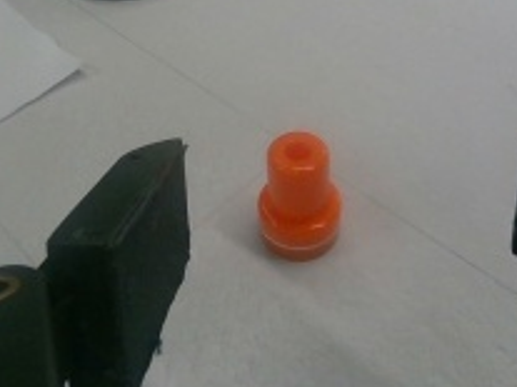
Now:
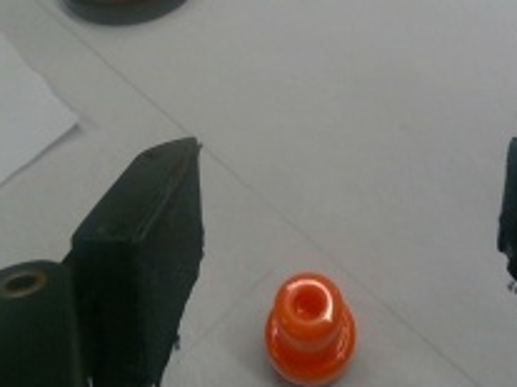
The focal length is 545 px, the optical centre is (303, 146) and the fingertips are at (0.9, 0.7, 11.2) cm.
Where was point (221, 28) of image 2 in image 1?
[213, 2]
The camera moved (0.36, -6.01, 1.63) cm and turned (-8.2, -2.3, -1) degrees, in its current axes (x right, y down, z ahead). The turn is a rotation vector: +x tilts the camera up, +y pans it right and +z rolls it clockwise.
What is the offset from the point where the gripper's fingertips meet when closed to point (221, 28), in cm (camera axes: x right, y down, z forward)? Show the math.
Same point in image 1: (213, 2)
Lens distortion: small
Without the rotation = (213, 2) rotated by (8.2, 2.3, 1) degrees = (235, -86)
Disparity in y = -86 - 28 = -114 px
Pixels from centre = -86 - 146 = -232 px
Depth = (focal length * move down - pixels from centre * move ahead) / disparity = (545 * (-6.01) - (-232) * 1.63) / (-114) = (-3275.45 - (-378.16)) / (-114) = -2897.29 / (-114) = 25.4 cm
Right of the camera = (x - centre x) * depth / focal length = (221 - 303) * 25.4 / 545 = -3.8 cm
Down from the camera = (y - centre y) * depth / focal length = (28 - 146) * 25.4 / 545 = -5.5 cm
Offset = (right, down, depth) - fingertips = (-3.8, -5.5, 25.4) - (0.9, 0.7, 11.2) = (-4.7, -6.2, 14.2) cm
Would the fingertips close on that exact spot? no
